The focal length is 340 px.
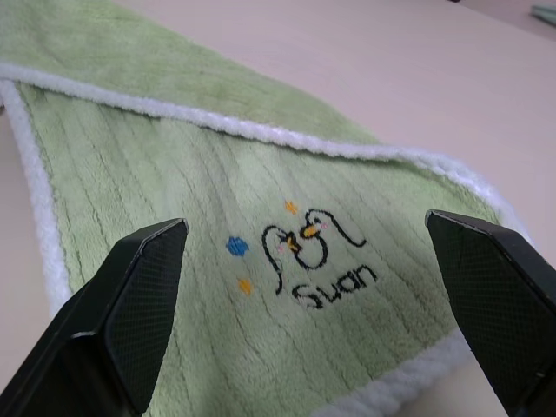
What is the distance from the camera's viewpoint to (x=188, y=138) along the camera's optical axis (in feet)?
0.605

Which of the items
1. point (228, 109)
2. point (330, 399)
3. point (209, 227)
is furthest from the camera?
point (228, 109)

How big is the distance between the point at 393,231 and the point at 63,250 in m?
0.140

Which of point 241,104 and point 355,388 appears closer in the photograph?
point 355,388

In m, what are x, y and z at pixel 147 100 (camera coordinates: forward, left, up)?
(0.196, 0.073, 0.062)

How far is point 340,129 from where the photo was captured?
199mm

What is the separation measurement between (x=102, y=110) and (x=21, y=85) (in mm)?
61

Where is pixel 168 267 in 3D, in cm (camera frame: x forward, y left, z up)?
(8.6, 2.6, -1.5)

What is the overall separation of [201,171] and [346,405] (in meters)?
0.117

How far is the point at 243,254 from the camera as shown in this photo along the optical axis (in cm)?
14.2

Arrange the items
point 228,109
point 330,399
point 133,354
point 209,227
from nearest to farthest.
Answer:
point 133,354 < point 330,399 < point 209,227 < point 228,109

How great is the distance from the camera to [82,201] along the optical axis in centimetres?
15.3

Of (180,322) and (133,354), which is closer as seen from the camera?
(133,354)

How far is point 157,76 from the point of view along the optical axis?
225 millimetres

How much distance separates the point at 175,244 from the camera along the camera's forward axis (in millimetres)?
93

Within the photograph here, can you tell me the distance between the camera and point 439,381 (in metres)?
0.110

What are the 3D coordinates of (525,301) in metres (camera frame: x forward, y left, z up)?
(0.061, -0.046, -0.017)

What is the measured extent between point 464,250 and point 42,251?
0.499 feet

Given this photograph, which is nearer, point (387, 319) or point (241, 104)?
point (387, 319)

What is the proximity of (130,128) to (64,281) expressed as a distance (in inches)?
3.62

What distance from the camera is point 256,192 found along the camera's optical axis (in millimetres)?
164

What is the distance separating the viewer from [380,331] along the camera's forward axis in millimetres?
124

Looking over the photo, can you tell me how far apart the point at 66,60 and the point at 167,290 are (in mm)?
217
